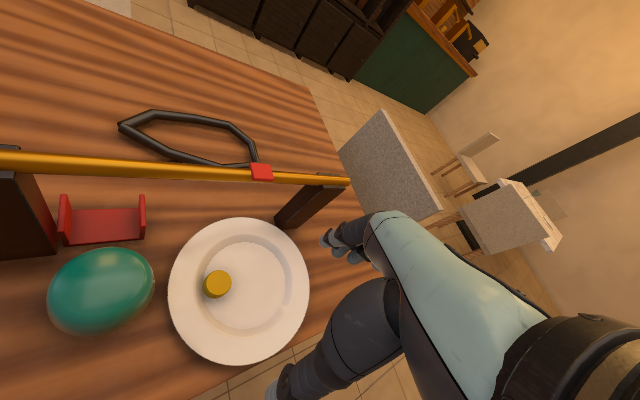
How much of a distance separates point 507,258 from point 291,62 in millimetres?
4321

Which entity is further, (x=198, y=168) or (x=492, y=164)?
(x=492, y=164)

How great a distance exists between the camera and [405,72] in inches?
154.61

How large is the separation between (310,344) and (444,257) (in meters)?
1.355

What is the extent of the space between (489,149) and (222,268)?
5.612 meters

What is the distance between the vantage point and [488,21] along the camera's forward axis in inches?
181.14

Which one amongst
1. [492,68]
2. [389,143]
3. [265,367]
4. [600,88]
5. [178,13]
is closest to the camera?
[389,143]

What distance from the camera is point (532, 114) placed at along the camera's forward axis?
412.6cm

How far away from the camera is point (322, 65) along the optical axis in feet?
10.073

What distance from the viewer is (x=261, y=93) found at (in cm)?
77.0

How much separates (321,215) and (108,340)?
467 millimetres

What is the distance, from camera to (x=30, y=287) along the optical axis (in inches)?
11.34

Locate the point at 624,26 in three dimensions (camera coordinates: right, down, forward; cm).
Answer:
(443.7, -252.8, 336.7)

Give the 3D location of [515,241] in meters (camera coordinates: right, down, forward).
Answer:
(1.614, 0.343, 1.907)

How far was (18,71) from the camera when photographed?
396 mm

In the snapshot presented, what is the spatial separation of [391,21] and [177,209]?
3513 mm

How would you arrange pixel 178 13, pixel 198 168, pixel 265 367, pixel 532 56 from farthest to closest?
pixel 532 56
pixel 178 13
pixel 265 367
pixel 198 168

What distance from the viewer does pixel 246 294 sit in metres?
0.426

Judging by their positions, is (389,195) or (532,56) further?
(532,56)

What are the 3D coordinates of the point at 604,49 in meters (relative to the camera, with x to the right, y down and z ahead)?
(4.319, -2.285, 3.507)

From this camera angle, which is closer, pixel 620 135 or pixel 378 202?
pixel 378 202

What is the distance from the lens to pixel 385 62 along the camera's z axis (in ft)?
11.808

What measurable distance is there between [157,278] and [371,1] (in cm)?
347.8
